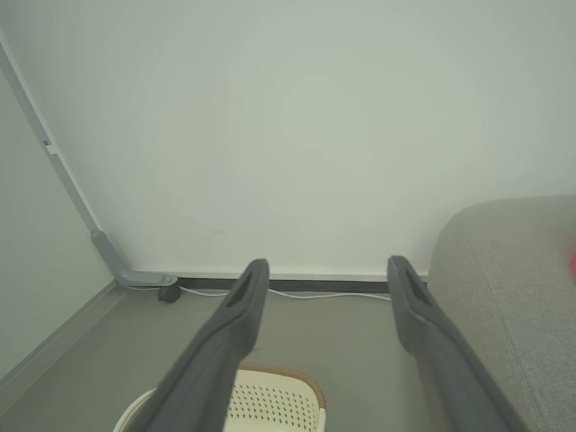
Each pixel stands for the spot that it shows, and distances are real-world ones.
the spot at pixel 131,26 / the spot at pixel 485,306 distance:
815 mm
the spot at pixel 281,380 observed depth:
477 mm
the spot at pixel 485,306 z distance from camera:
297 mm
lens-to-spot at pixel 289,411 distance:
500 mm
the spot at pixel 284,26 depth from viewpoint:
584 mm
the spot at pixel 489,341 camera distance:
267 mm
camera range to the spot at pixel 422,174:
631 mm
